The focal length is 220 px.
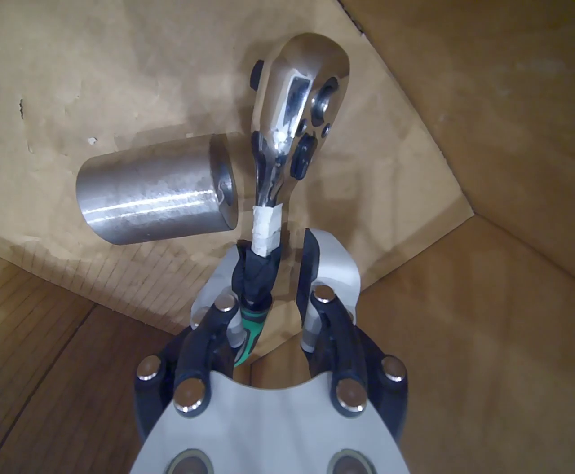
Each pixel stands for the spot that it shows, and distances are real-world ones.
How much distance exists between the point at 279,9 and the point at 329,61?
1.48 inches

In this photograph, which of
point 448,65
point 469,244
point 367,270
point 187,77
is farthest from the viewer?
point 367,270

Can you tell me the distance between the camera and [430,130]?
0.332 feet

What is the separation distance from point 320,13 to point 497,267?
0.14 m

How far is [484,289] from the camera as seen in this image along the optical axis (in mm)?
103

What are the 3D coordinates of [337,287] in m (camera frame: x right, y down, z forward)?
(0.023, 0.021, 0.091)

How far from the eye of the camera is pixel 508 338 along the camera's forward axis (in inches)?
3.41

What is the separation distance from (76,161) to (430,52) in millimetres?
153

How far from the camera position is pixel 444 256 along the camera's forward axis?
0.425 feet

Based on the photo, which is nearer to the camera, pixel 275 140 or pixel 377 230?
pixel 275 140

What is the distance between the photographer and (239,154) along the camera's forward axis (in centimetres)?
10.4

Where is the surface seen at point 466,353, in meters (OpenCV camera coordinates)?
(0.086, 0.054, 0.097)

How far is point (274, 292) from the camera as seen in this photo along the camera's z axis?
0.16m

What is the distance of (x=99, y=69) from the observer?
8.1cm

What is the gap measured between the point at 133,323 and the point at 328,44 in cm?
20.3

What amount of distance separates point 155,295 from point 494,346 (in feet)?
0.63

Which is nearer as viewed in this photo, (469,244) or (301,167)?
(301,167)

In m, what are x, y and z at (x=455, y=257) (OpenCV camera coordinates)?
(0.102, 0.012, 0.123)

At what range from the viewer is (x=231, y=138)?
100 mm

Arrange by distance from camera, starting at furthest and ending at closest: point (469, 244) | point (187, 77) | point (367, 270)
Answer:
point (367, 270)
point (469, 244)
point (187, 77)

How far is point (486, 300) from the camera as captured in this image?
0.329ft

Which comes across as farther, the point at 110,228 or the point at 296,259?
the point at 296,259

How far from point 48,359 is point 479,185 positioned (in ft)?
0.83
